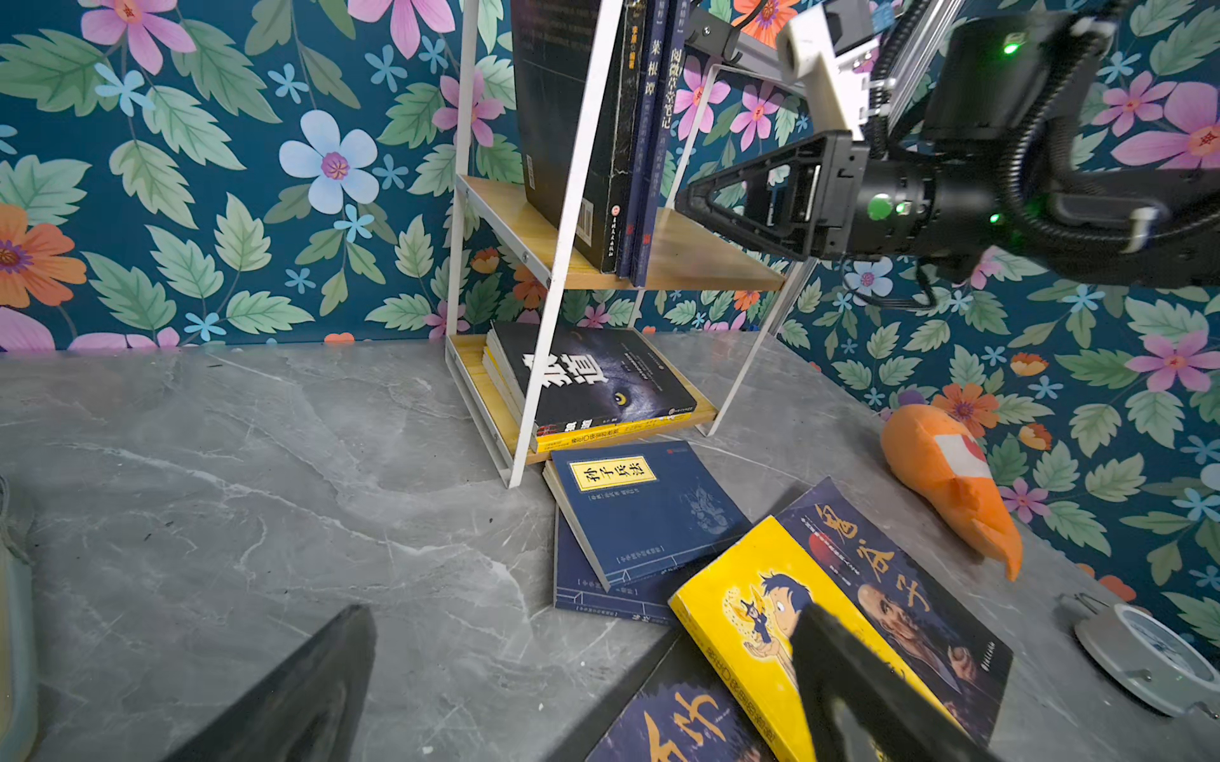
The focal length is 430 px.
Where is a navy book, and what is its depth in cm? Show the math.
Pixel: (650, 514)
Endpoints: (621, 445), (679, 566)
Apparent span = sqrt((679 - 621)^2 + (566 - 445)^2) = 134 px
Actual span ≈ 12.9 cm
Distance = focal length * actual span / apparent span = 430 * 12.9 / 134 = 41.4 cm
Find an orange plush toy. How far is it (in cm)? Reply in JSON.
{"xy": [938, 461], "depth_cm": 54.4}
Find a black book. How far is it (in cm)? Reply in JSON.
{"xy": [553, 25], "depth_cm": 26.8}
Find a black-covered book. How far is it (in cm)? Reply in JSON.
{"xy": [607, 379], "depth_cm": 48.2}
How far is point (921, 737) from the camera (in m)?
0.059
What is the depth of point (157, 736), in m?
0.220
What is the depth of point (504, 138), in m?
0.502
